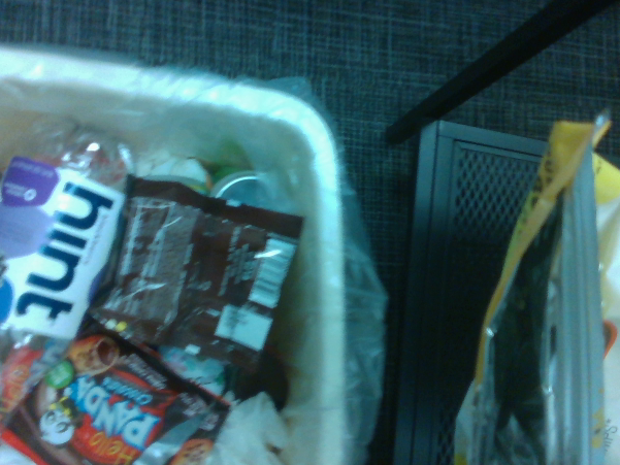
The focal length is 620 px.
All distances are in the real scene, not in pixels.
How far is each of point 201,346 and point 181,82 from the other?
0.493 feet

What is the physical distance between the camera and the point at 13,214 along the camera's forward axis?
35.0 cm

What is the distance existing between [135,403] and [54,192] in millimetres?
131

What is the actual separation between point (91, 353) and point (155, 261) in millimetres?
66

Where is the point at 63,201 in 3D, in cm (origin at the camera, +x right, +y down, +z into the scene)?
(-13.9, -1.8, 35.6)

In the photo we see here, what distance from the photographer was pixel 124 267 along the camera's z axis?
1.230 ft

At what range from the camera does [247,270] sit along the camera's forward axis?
363 mm

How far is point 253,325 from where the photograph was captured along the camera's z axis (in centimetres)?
35.6

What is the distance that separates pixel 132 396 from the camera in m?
0.374

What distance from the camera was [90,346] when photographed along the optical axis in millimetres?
376

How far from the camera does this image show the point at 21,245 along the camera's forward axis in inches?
13.66

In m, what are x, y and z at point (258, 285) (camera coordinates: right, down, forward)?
(-0.030, 0.030, 0.361)

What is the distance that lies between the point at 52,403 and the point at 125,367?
0.044 meters

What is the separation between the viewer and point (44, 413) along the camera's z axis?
367 mm

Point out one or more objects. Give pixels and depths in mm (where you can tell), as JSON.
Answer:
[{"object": "brown wrapper", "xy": [197, 284], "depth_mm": 368}, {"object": "bag", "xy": [564, 319]}]
